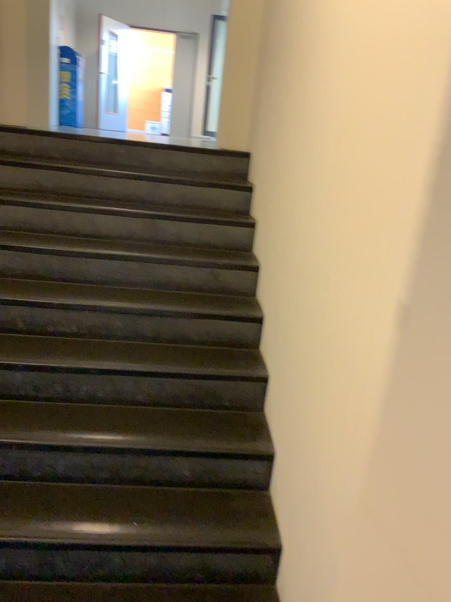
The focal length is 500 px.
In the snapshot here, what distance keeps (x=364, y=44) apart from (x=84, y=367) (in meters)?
1.49

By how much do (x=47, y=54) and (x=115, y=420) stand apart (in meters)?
2.75

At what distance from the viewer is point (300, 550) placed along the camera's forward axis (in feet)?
4.45

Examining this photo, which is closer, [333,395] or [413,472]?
[413,472]

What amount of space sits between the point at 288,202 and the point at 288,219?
7 cm

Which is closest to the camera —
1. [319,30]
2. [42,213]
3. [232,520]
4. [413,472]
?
[413,472]

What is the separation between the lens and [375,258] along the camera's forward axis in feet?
3.39

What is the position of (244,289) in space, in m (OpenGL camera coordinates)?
(0.10, 0.03, -2.46)

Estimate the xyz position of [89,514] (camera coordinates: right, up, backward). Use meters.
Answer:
(-0.45, -0.73, -1.64)

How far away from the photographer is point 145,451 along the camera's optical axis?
1804 millimetres

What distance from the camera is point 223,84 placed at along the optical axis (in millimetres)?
3256

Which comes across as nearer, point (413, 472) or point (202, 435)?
point (413, 472)

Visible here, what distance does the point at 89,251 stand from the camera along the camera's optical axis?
245cm

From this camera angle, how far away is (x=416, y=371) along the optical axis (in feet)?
0.72

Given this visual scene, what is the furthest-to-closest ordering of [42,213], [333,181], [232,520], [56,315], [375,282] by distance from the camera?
[42,213] → [56,315] → [232,520] → [333,181] → [375,282]

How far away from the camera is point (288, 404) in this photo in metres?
1.63

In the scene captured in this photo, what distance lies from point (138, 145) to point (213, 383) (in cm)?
172

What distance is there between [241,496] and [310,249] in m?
0.95

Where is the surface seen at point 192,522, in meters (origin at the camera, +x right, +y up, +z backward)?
(-0.11, -0.76, -1.67)

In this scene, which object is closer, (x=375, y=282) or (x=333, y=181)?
(x=375, y=282)

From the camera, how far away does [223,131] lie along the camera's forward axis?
332 cm

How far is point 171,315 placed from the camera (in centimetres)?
224

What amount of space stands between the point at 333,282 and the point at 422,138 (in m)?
0.47
